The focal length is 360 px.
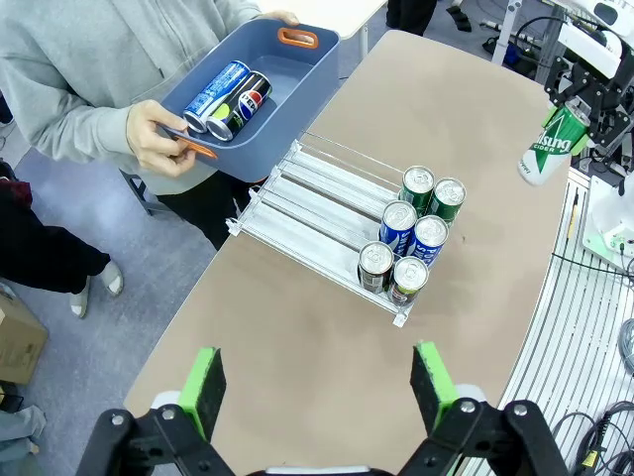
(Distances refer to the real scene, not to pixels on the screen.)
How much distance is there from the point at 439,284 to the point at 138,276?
154.4 centimetres

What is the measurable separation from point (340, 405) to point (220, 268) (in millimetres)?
338

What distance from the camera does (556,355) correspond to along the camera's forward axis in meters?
0.648

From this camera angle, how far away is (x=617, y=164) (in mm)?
1549

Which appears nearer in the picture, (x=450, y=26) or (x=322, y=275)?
(x=322, y=275)

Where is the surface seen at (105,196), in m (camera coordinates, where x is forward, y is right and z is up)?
(1.893, -1.291, 0.274)

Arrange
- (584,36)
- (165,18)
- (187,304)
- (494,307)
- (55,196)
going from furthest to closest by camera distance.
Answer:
(55,196) > (187,304) > (494,307) > (165,18) > (584,36)

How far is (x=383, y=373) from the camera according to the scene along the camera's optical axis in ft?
1.868

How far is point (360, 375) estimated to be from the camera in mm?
572

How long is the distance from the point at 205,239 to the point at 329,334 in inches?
49.62

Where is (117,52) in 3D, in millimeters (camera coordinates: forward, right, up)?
(440, -314, 297)

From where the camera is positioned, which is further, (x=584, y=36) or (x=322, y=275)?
(x=322, y=275)

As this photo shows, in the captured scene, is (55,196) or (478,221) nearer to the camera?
(478,221)

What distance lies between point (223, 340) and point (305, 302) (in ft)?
0.545

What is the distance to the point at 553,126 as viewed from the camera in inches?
15.46

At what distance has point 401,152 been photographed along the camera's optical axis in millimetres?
739

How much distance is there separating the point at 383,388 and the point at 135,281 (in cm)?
150.7

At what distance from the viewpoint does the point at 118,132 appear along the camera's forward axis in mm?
435

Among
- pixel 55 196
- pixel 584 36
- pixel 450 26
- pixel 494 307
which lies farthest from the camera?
pixel 450 26

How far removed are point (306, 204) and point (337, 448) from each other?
457 mm

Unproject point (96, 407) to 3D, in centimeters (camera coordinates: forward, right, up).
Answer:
(138.4, -108.9, -81.1)

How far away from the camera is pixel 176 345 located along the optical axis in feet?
2.034

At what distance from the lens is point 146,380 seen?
0.597 metres
